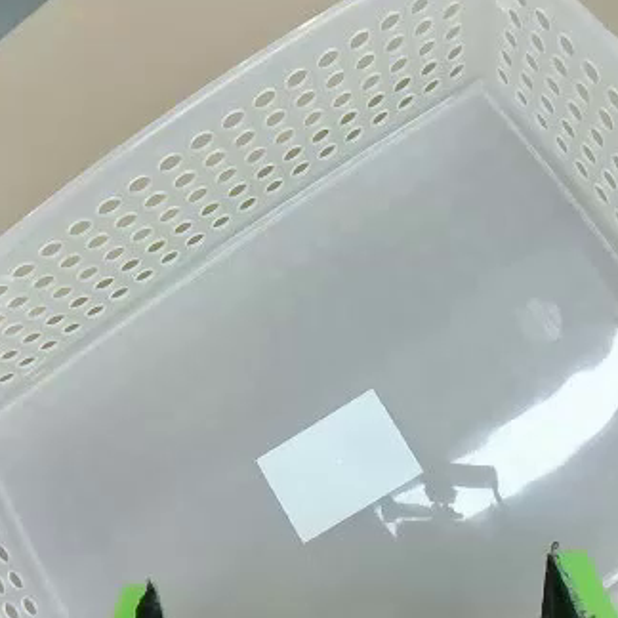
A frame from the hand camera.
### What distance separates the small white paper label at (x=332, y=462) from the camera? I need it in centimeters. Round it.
24

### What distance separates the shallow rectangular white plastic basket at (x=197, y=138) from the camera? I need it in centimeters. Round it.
20

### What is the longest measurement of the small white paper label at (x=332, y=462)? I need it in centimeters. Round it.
5

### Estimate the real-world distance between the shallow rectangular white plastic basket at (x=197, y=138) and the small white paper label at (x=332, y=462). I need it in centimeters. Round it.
12

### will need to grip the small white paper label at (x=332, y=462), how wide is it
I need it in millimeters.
35

